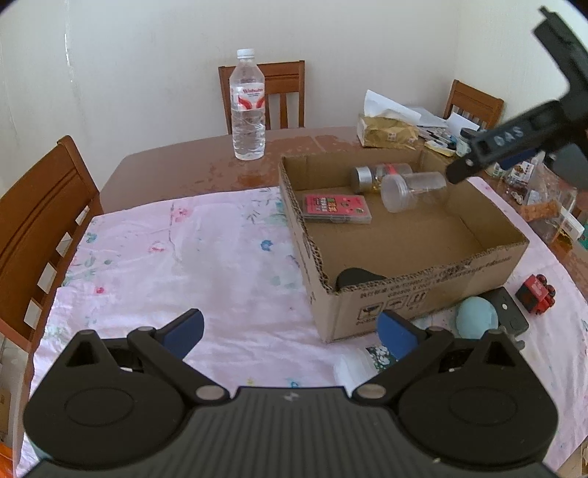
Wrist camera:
Prompt: Which has the lower depth value, the spot at (171, 251) or the spot at (229, 131)?
Response: The spot at (171, 251).

Prompt: ok so the spot at (145, 221) and the spot at (241, 153), which one is further away from the camera in this shot
Response: The spot at (241, 153).

Prompt: Given the spot at (491, 193) and the spot at (303, 198), return the one farther from the camera.
Response: The spot at (491, 193).

Prompt: What distance is the spot at (83, 244) from the camera at, in centimetres?
Response: About 33.2cm.

Prompt: Find the real distance, not the image one, between the spot at (491, 193) and the spot at (303, 198). Give it in centimetres.
Response: About 39.5cm.

